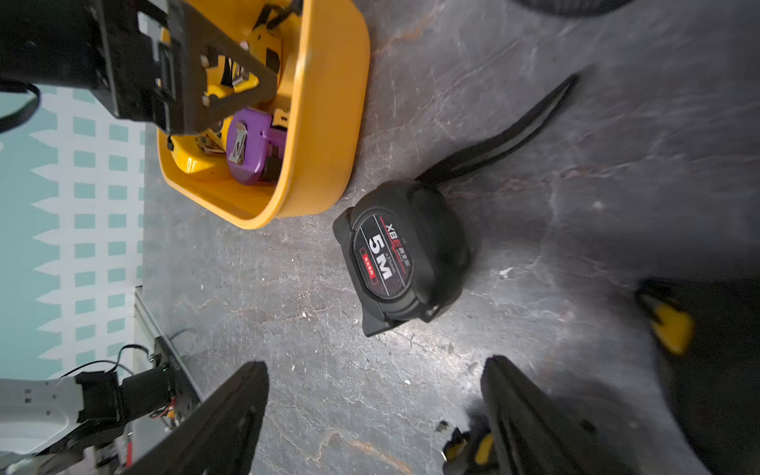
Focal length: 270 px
Lining my fingers up with the tape measure takes a sideways move of 1 centimeter to the right.
To line the gripper up with the tape measure in its own frame, it must move 3 centimeters up.
In the gripper's forward direction, the gap from the tips to the tape measure measures 5 centimeters.
